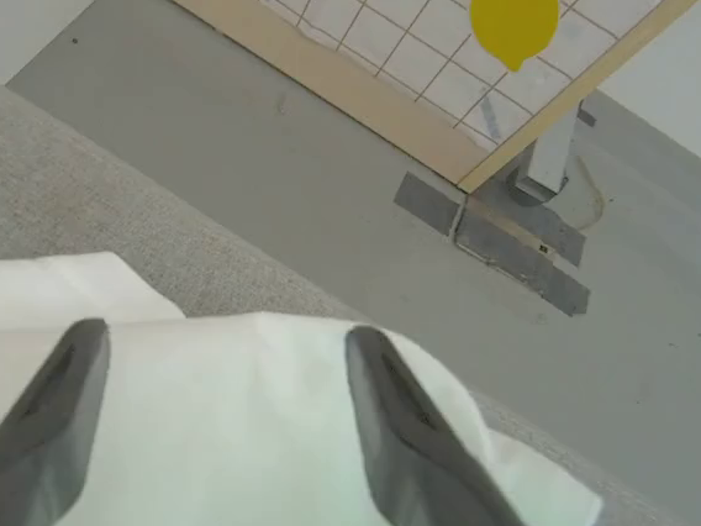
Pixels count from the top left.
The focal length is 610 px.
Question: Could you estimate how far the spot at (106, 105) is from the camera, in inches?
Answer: 23.7 inches

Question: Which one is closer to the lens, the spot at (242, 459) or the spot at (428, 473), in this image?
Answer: the spot at (428, 473)

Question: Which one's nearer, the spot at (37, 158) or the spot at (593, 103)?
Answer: the spot at (37, 158)

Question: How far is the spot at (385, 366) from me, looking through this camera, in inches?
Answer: 3.9 inches

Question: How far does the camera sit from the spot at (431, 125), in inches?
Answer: 27.1 inches

